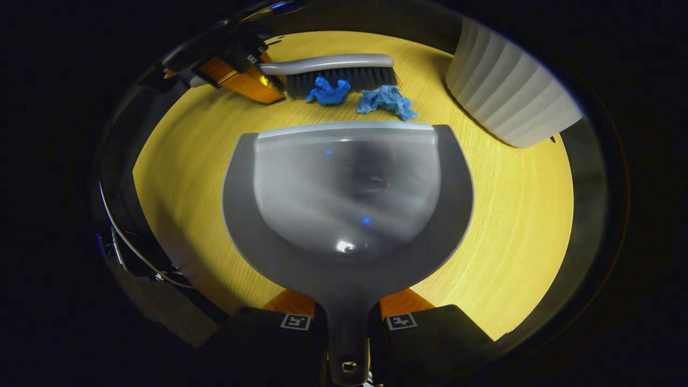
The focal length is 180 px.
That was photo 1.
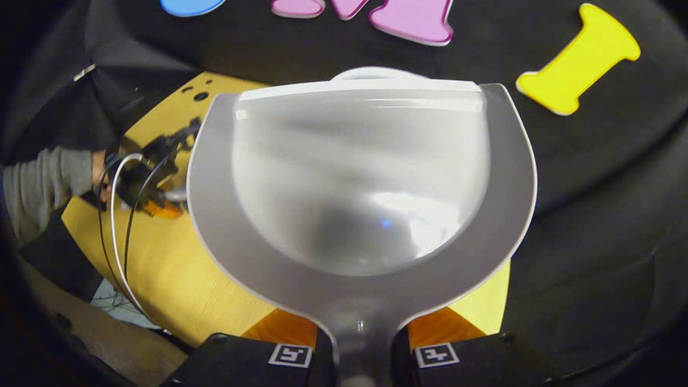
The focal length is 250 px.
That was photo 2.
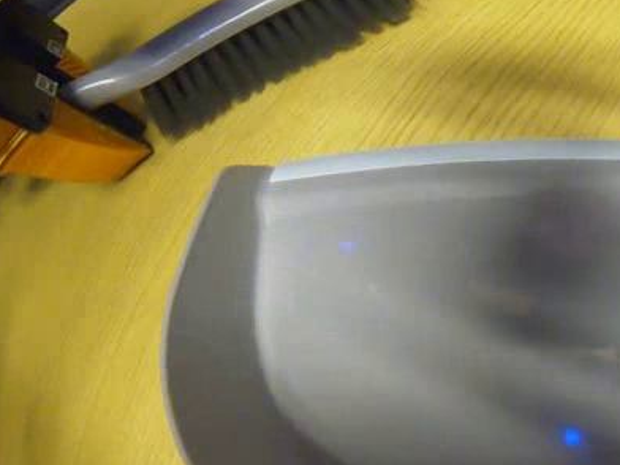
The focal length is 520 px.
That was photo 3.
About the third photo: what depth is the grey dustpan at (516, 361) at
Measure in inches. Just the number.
5.3
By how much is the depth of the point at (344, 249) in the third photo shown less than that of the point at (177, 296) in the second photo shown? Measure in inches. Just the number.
5.5
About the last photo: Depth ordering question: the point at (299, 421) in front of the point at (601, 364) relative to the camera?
No
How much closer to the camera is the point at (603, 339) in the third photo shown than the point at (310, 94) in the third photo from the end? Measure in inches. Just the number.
1.5
